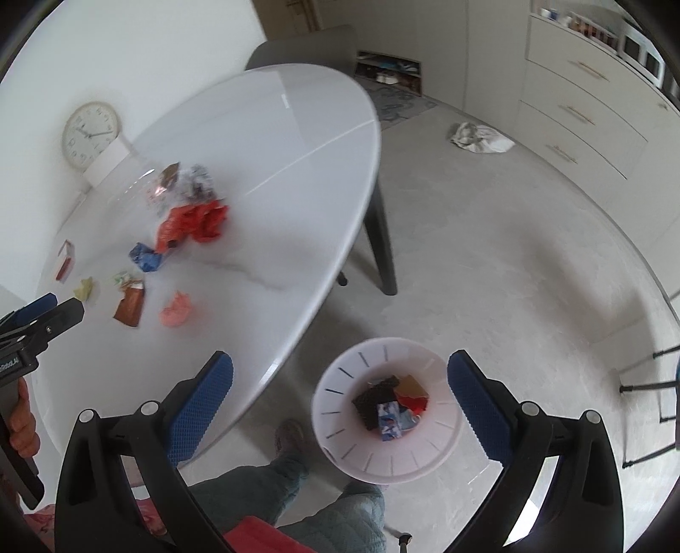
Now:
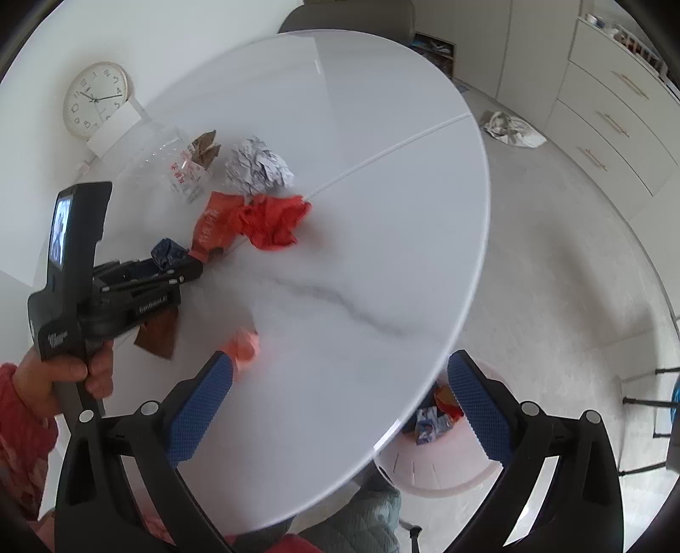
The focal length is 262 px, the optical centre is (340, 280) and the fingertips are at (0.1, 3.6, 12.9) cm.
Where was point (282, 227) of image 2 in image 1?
[209, 224]
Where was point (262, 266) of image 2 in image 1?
[199, 254]
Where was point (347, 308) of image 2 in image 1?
[247, 274]
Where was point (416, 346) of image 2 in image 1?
[291, 296]
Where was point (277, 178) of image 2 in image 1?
[210, 192]
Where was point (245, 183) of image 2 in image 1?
[189, 197]
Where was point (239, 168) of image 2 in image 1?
[185, 187]
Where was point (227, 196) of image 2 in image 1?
[178, 208]
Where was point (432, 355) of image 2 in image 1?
[302, 303]
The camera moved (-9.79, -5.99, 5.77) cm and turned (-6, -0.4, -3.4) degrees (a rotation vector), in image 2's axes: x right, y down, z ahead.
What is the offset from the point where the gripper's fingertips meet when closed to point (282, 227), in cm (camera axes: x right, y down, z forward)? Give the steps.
In image 1: (209, 224)
Lens distortion: too large to triangulate
Depth ≈ 20.8 cm
Right of the camera = (x − centre x) × depth / focal length = (282 − 340) × 20.8 / 262 = -4.6 cm
Down from the camera = (y − centre y) × depth / focal length = (227 − 280) × 20.8 / 262 = -4.2 cm
From the fingertips = (right, down, depth) − fingertips = (-4.6, -4.2, 20.8) − (0.1, 3.6, 12.9) = (-4.7, -7.8, 7.9) cm
If I closed now, would that point be between the fingertips? no
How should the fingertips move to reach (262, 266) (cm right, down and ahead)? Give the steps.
In image 1: (199, 254)
Lens distortion: too large to triangulate
Depth ≈ 22.5 cm
Right of the camera ≈ -6.9 cm
Down from the camera ≈ -1.2 cm
From the fingertips = (right, down, depth) − fingertips = (-6.9, -1.2, 22.5) − (0.1, 3.6, 12.9) = (-7.0, -4.8, 9.6) cm
If I closed now, would that point be between the fingertips? no
